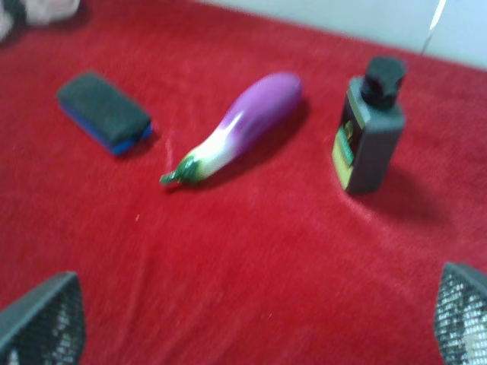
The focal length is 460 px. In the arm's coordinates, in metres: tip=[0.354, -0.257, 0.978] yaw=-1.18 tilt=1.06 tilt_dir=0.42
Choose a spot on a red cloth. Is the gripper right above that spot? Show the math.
Red cloth: at (257, 266)
Spot straight below the gripper: below the picture
Offset right in the picture ≈ -0.004 m
Offset up in the picture ≈ 0.147 m
Picture right, in the arm's axes = (cos(yaw), sin(yaw)) = (cos(-1.18), sin(-1.18)) = (0.381, -0.925)
Picture up, in the arm's axes = (-sin(yaw), cos(yaw)) = (0.925, 0.381)
Move = offset right * picture right + offset up * picture up = -0.004 * (0.381, -0.925) + 0.147 * (0.925, 0.381) = (0.134, 0.060) m
Goal = tip + move = (0.354, -0.257) + (0.134, 0.060) = (0.488, -0.197) m
Distance to move = sqrt(0.134^2 + 0.060^2) = 0.147 m
Lined up (within 0.02 m)? 0.147 >= 0.02, so no
